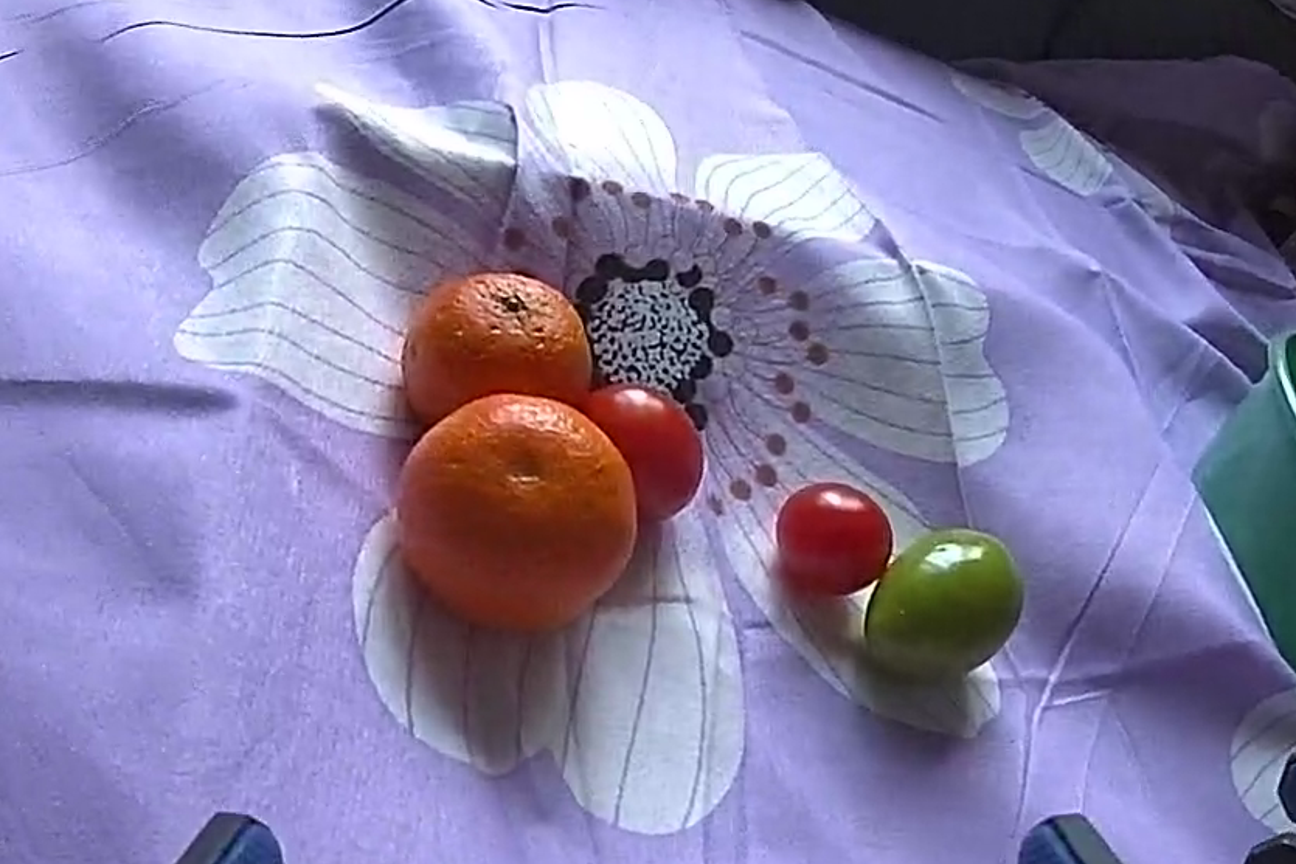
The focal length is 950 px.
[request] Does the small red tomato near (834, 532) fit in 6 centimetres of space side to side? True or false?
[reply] True
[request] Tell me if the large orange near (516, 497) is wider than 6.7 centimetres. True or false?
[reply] False
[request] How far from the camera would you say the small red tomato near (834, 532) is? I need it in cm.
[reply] About 21.8 centimetres
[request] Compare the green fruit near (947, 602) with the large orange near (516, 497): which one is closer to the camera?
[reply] The large orange
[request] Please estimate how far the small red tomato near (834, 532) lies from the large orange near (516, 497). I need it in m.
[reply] About 0.084 metres
